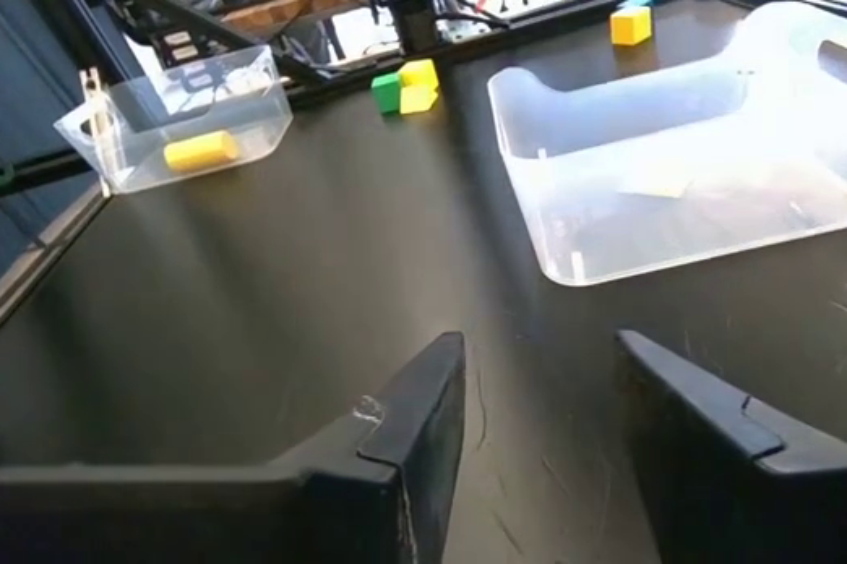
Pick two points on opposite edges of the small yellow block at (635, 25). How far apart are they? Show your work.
Real size ≈ 4.3 cm
Edge pixels: (610, 25), (651, 25)
Apparent size = 651 − 610 = 41 px
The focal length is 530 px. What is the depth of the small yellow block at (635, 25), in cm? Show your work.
Depth = focal length × real size / apparent size = 530 × 4.3 / 41 = 55.6 cm
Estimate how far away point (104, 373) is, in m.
0.294
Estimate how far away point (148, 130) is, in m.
0.527
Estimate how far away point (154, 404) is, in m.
0.269
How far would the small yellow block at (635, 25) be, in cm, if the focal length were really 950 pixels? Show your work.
Depth = focal length × real size / apparent size = 950 × 4.3 / 41 = 99.6 cm
